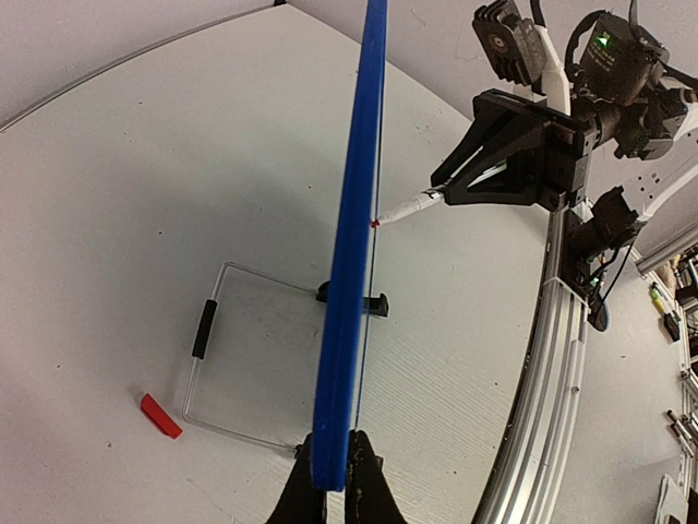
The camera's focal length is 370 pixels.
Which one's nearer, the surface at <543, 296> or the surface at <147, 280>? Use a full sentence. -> Weighing the surface at <543, 296> against the surface at <147, 280> for camera distance, the nearer is the surface at <147, 280>.
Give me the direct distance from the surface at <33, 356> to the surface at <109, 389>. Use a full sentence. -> The direct distance between the surface at <33, 356> and the surface at <109, 389> works out to 8.0 cm.
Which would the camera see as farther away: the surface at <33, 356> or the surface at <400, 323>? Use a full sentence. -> Between the surface at <400, 323> and the surface at <33, 356>, the one that lies farther from the camera is the surface at <400, 323>.
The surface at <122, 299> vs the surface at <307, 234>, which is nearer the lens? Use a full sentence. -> Weighing the surface at <122, 299> against the surface at <307, 234> for camera distance, the nearer is the surface at <122, 299>.
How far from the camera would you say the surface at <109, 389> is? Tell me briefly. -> The depth of the surface at <109, 389> is 25.5 cm.
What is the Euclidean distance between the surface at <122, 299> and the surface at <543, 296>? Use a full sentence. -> The direct distance between the surface at <122, 299> and the surface at <543, 296> works out to 55.2 cm.
